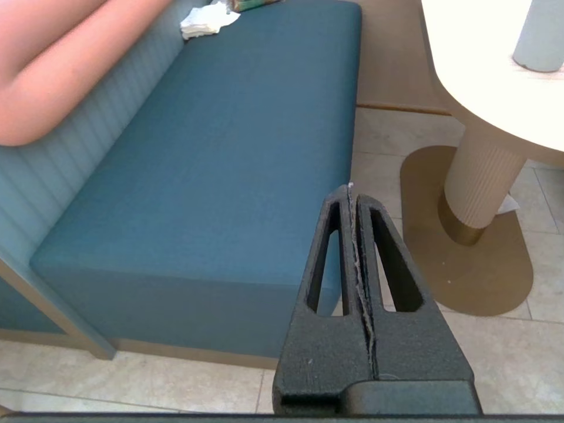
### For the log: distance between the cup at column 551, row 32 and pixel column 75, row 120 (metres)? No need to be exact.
0.73 metres.

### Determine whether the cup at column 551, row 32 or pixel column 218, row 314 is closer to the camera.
The cup at column 551, row 32.

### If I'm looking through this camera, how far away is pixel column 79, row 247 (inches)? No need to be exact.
24 inches.

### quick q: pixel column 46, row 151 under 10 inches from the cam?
No.

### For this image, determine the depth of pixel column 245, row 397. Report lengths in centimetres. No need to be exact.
89 centimetres.

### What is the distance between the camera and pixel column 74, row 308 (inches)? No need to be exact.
28 inches.

